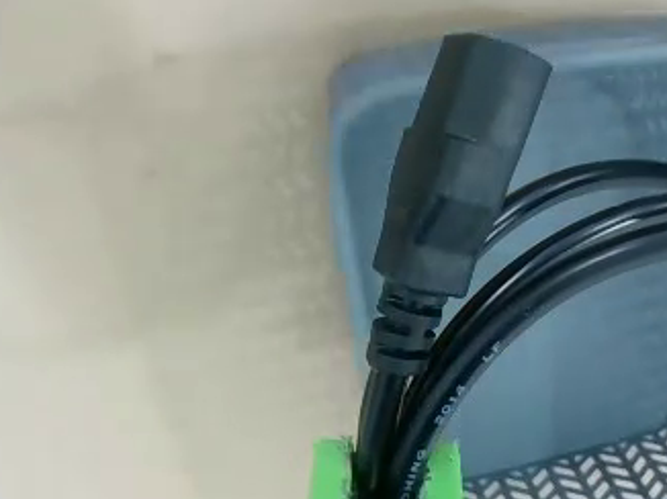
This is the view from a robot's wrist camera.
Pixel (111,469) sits 44.1 cm from the camera.
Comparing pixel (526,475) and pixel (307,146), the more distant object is pixel (526,475).
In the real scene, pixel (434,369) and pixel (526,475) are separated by 36.5 cm, point to point.
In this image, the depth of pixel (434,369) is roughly 13.5 cm.
